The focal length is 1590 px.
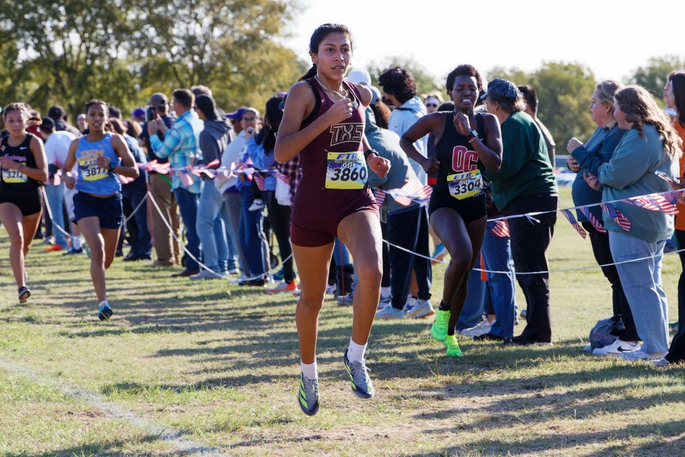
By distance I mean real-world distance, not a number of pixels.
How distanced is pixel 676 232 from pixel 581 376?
6.11ft

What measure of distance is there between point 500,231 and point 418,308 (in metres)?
2.58

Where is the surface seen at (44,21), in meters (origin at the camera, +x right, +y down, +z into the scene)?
(-14.82, -10.30, 79.20)

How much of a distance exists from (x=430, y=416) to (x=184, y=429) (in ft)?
4.89

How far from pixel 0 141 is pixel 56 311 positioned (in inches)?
82.8

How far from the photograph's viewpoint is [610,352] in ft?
41.6

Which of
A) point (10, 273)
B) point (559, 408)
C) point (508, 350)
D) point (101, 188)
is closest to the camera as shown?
point (559, 408)

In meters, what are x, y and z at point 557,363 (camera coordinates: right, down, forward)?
(1.63, 1.02, 12.03)

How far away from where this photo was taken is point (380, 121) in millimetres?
17563

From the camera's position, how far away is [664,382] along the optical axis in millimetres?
10648

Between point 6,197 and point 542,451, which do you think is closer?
point 542,451

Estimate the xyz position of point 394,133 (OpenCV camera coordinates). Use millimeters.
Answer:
(549, -999, 16719)

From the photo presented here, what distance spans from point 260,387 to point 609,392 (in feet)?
7.98

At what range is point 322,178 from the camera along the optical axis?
8759 mm

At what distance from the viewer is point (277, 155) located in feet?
28.3

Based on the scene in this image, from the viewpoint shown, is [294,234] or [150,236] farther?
[150,236]

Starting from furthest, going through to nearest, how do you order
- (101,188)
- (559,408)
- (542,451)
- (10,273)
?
(10,273) > (101,188) > (559,408) > (542,451)

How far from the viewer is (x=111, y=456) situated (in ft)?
26.8

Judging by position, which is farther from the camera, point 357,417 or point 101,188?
point 101,188

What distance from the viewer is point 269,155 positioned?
764 inches

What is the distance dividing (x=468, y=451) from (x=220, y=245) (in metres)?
15.9

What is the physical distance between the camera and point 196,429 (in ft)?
29.7

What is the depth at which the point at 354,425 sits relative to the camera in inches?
362
